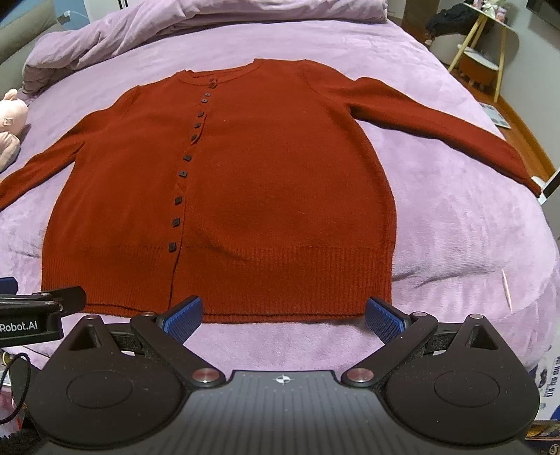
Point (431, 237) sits 251 millimetres from the camera.
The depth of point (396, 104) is 374 millimetres.
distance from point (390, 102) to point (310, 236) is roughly 302 millimetres
